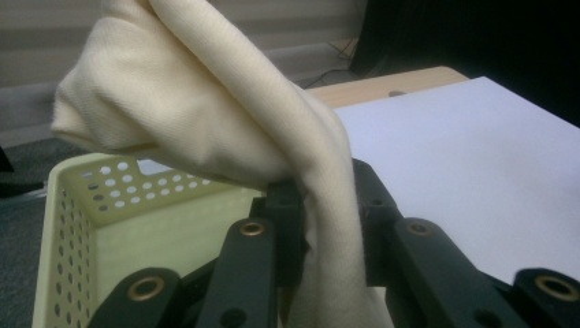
Along the viewing direction, how far away is the spot at pixel (225, 88) (inches)? No need to be exact. Answer: 3
Which one is farther, camera-wise: the spot at pixel (539, 217) or the spot at pixel (17, 64)? Answer: spot at pixel (17, 64)
Is the spot at pixel (279, 196) nearer the camera than the spot at pixel (75, 294) is? Answer: yes
Would you say the spot at pixel (123, 96) is behind the spot at pixel (431, 134), depth-wise, from the camera's view? Answer: no
how far the spot at pixel (225, 88) from the spot at pixel (17, 64)
In inches, please. No need to be exact. Answer: 57
